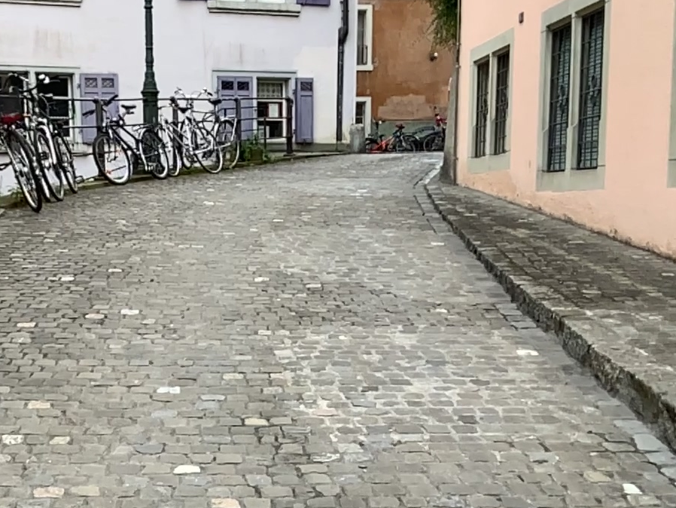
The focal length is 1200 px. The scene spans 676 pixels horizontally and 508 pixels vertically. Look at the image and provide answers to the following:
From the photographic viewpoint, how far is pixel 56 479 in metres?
3.68

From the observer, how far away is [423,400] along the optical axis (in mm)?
4738

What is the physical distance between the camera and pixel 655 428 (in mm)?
4370

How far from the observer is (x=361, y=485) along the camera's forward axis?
3767mm
